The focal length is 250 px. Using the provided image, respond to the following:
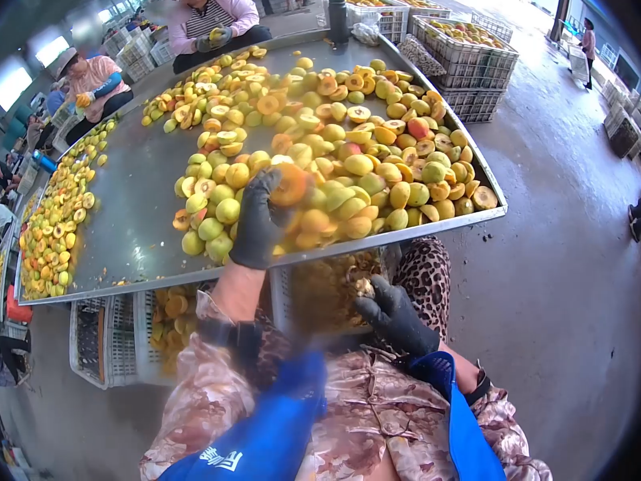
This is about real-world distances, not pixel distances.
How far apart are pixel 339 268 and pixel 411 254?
0.335 metres

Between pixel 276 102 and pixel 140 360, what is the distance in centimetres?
96.9

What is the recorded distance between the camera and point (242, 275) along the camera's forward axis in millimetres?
340

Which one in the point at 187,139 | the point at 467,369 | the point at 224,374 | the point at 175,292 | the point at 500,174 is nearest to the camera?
the point at 224,374

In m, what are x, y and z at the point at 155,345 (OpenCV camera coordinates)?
(-0.579, 0.375, 0.673)

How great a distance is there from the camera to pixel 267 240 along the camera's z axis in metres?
0.351

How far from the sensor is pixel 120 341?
70.0 cm

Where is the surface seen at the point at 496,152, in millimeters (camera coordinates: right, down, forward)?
(1139, -558, 1203)

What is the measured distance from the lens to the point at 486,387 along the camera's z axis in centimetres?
27.0

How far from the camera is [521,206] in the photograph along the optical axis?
979 mm

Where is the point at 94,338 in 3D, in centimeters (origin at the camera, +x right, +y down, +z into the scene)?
(-92.9, 40.9, 62.9)

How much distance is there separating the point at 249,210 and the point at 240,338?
18.2 centimetres

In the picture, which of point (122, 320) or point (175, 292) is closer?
point (175, 292)

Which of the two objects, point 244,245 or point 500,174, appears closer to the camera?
point 244,245

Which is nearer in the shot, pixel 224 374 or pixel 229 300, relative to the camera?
pixel 224 374

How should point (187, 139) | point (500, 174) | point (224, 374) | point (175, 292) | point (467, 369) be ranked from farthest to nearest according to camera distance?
1. point (500, 174)
2. point (187, 139)
3. point (175, 292)
4. point (467, 369)
5. point (224, 374)

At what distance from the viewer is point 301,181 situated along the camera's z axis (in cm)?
37.1

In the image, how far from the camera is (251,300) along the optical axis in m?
0.347

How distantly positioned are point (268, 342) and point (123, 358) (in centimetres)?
78.5

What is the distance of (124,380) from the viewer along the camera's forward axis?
62.7cm

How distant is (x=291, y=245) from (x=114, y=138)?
1.222 m

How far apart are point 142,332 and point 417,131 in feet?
3.461

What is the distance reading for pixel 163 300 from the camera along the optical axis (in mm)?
693
